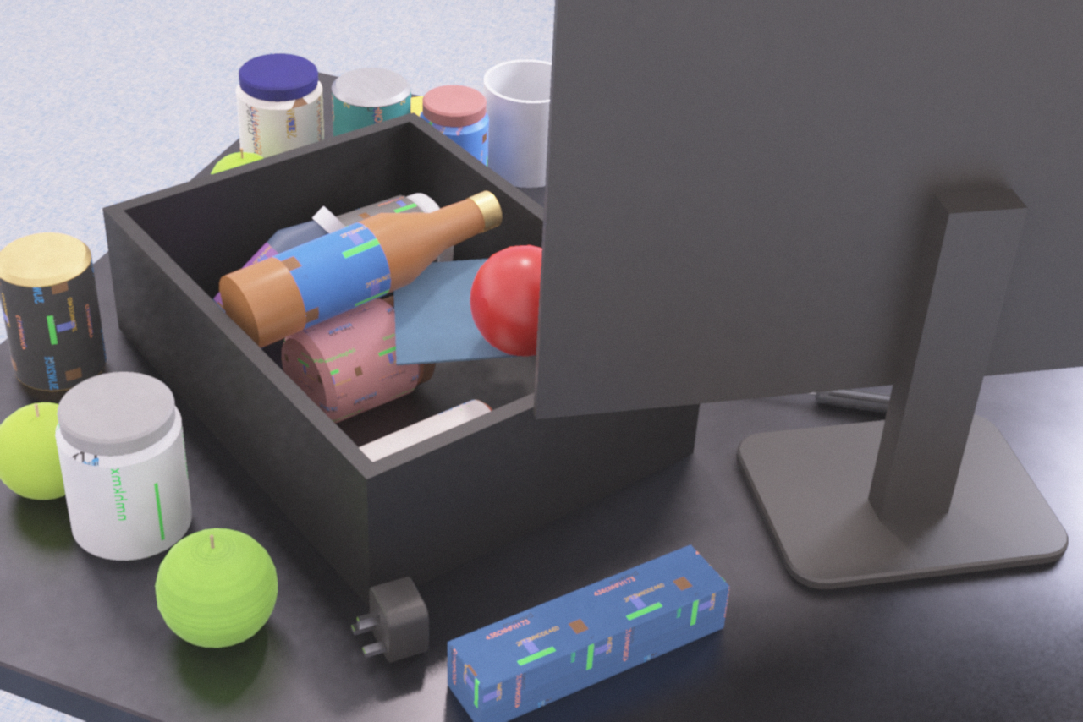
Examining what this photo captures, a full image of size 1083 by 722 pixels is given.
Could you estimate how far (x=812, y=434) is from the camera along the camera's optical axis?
130.4 centimetres

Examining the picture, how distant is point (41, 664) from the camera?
3.576ft

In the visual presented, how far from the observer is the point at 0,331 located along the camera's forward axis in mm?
2845

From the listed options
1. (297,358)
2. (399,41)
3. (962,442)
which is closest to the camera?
(962,442)

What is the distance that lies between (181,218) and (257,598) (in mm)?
409

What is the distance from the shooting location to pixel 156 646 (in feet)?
3.632

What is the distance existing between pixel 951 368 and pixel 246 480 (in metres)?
0.527

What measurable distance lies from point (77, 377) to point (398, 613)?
1.292 ft

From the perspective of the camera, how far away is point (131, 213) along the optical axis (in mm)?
1326

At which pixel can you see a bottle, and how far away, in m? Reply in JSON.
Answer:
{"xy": [347, 267], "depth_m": 1.237}

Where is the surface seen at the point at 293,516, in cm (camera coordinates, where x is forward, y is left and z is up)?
(120.5, 18.3, -11.4)

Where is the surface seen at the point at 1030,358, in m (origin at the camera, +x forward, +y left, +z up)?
(1.192, -0.356, 0.002)

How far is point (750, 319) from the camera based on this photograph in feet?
3.662

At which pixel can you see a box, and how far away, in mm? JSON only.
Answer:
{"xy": [585, 636], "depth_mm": 1075}

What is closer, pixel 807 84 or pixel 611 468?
pixel 807 84

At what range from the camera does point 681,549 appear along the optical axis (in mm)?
1144

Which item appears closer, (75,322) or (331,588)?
(331,588)

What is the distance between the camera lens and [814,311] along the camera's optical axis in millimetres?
1123

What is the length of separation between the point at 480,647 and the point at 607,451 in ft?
0.712
